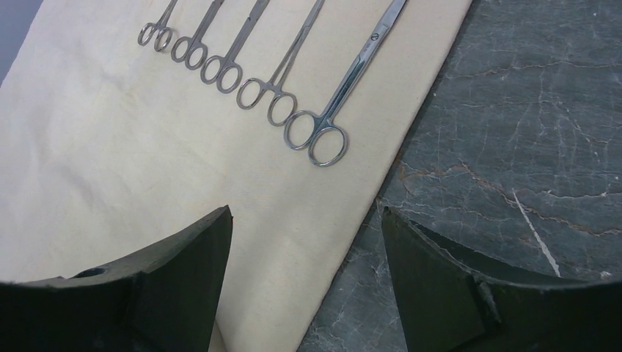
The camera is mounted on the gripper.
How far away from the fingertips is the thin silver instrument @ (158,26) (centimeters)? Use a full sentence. From the fingertips, the distance to the thin silver instrument @ (158,26) comes to 32.0 centimeters.
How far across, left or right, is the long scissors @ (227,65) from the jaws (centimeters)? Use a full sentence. Relative to the jaws, the side-to-side position of the long scissors @ (227,65) is 7.3 centimeters left.
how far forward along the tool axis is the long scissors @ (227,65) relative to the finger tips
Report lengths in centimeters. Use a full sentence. The forward distance from the fingertips along the gripper's axis to the long scissors @ (227,65) is 18.1 centimeters.
